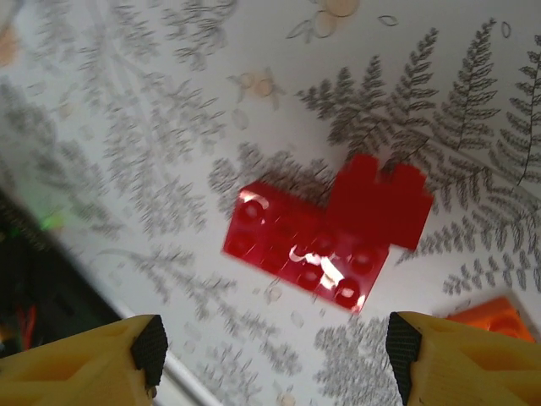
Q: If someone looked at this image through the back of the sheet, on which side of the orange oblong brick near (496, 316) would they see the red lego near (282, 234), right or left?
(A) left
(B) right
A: B
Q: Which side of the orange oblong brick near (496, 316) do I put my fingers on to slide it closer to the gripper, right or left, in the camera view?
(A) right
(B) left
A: A
